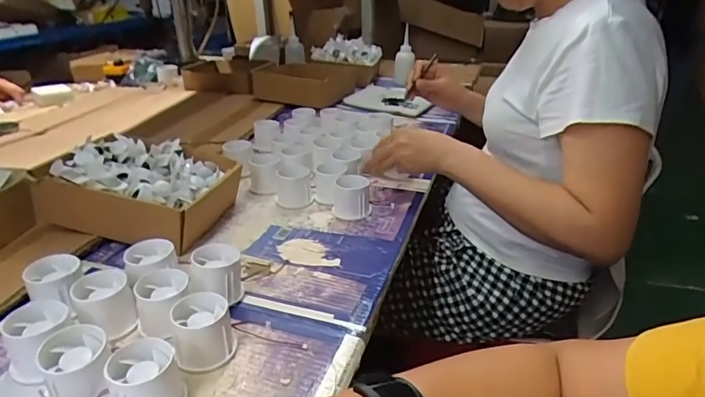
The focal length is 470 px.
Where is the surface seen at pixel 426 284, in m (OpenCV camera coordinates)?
(0.127, 0.147, 0.805)

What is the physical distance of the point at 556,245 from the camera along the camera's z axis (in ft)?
2.055

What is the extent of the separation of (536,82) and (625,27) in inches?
4.86

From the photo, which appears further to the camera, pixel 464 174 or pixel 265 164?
pixel 265 164

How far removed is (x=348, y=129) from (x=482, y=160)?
319 millimetres

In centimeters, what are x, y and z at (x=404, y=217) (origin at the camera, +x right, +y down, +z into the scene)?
(7.6, 2.8, 69.0)

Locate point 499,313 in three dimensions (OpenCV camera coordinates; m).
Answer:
(0.236, 0.185, 0.753)

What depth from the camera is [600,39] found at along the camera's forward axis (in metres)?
0.559

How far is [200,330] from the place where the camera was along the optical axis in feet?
1.355

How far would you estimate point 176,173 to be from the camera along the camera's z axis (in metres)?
0.702

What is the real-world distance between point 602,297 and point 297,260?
56.7 centimetres

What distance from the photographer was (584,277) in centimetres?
76.3

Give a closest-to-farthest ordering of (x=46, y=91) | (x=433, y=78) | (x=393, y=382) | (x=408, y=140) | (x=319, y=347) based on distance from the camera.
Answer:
(x=393, y=382)
(x=319, y=347)
(x=408, y=140)
(x=433, y=78)
(x=46, y=91)

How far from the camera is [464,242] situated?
0.817 m

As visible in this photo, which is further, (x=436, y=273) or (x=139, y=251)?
(x=436, y=273)

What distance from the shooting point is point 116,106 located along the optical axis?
1.136 m

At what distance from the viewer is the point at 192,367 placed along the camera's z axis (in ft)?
1.403

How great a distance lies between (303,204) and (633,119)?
1.492 feet

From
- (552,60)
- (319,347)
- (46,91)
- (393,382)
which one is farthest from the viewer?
(46,91)

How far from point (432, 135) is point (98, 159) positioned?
47.4 cm

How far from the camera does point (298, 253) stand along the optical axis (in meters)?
0.602

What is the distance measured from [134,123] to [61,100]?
0.942ft

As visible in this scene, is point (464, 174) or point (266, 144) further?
point (266, 144)
